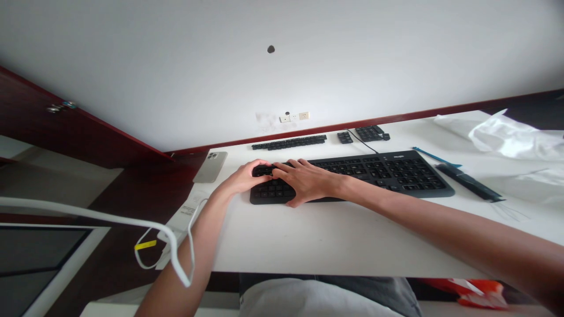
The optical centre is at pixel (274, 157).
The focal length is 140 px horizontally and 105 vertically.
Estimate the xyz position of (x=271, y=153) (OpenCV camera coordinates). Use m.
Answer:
(-0.009, -0.019, 0.456)

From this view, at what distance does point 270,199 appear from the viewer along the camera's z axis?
1.099 ft

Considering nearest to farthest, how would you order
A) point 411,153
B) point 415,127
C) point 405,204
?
1. point 405,204
2. point 411,153
3. point 415,127

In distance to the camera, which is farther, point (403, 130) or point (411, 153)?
point (403, 130)

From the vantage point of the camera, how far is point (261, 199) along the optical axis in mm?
340

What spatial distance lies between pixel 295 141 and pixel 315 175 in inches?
8.86

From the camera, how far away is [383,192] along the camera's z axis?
221 millimetres

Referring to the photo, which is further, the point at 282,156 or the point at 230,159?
the point at 230,159

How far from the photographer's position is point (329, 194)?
0.25m

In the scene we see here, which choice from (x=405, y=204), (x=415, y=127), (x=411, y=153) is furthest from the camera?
(x=415, y=127)

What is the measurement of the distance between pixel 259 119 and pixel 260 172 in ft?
3.35

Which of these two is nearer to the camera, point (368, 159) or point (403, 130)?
point (368, 159)

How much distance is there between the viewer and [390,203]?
0.21 metres

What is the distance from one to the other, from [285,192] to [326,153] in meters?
0.19

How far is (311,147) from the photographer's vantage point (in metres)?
0.44

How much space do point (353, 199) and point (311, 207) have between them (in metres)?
0.11

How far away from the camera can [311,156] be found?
399 mm

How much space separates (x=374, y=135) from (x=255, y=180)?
0.39 metres

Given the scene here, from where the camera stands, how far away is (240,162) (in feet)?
1.51

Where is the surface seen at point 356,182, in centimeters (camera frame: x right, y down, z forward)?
(14.3, 5.7, 24.0)

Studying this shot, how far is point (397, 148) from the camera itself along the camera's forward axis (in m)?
0.37

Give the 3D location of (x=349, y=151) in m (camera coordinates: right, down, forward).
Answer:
(0.213, -0.023, 0.388)

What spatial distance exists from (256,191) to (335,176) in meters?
0.20
